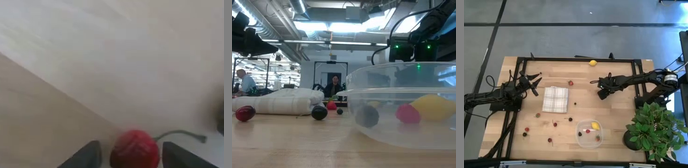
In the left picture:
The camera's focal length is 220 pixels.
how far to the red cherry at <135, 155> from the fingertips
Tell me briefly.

From the fingertips, the distance to the red cherry at <135, 155> comes to 11 millimeters.

